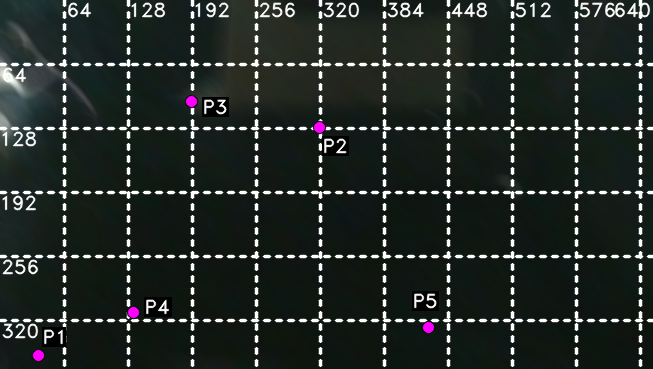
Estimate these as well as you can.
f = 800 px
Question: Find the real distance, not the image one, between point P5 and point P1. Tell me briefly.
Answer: Looks like 4 centimeters.

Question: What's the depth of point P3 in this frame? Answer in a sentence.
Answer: It's roughly 8 centimeters from the lens.

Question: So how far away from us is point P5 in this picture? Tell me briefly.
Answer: 9 centimeters.

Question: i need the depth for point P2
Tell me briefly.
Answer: Roughly 8 centimeters.

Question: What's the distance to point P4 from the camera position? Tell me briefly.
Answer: Around 9 centimeters.

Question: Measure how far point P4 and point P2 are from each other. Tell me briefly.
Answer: About 3 centimeters apart.

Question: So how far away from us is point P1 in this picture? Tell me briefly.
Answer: 9 centimeters.

